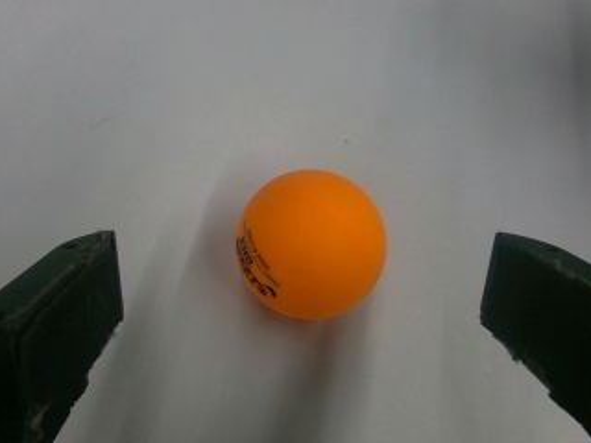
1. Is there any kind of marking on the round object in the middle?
Yes, it has dark printed lettering on its left side.
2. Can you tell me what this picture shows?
An orange ball rests on a plain pale surface, with a dark gripper finger on either side of it.
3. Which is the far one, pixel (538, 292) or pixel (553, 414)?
pixel (553, 414)
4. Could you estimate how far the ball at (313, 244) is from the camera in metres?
0.096
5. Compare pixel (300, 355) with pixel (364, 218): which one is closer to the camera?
pixel (364, 218)
